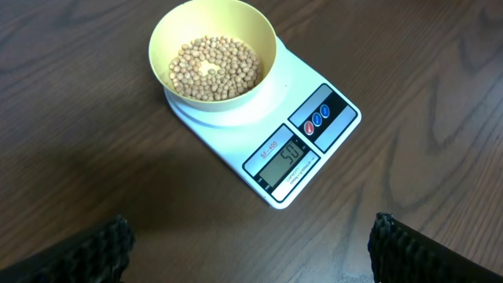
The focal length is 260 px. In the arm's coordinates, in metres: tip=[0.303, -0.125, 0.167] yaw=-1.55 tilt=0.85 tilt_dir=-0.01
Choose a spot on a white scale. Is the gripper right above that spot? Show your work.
White scale: pixel (277, 137)
Spot straight below the gripper: (247, 241)
Error right in the picture ≈ 0.031 m
Error up in the picture ≈ 0.104 m
Picture right, in the arm's axes = (cos(yaw), sin(yaw)) = (cos(-1.55), sin(-1.55)) = (0.021, -1.000)
Picture up, in the arm's axes = (-sin(yaw), cos(yaw)) = (1.000, 0.021)
Move = error right · picture right + error up · picture up = 0.031 · (0.021, -1.000) + 0.104 · (1.000, 0.021) = (0.105, -0.029) m
New position = tip + move = (0.303, -0.125) + (0.105, -0.029) = (0.408, -0.154) m
Length of the move = √(0.105² + (-0.029)²) = 0.109 m
Lined up (within 0.02 m)? 0.109 ≥ 0.02, so no
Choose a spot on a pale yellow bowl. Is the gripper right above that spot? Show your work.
Pale yellow bowl: pixel (214, 18)
Spot straight below the gripper: (247, 241)
Error right in the picture ≈ -0.039 m
Error up in the picture ≈ 0.225 m
Picture right, in the arm's axes = (cos(yaw), sin(yaw)) = (cos(-1.55), sin(-1.55)) = (0.021, -1.000)
Picture up, in the arm's axes = (-sin(yaw), cos(yaw)) = (1.000, 0.021)
Move = error right · picture right + error up · picture up = -0.039 · (0.021, -1.000) + 0.225 · (1.000, 0.021) = (0.224, 0.044) m
New position = tip + move = (0.303, -0.125) + (0.224, 0.044) = (0.527, -0.081) m
Length of the move = √(0.224² + 0.044²) = 0.228 m
Lined up (within 0.02 m)? 0.228 ≥ 0.02, so no
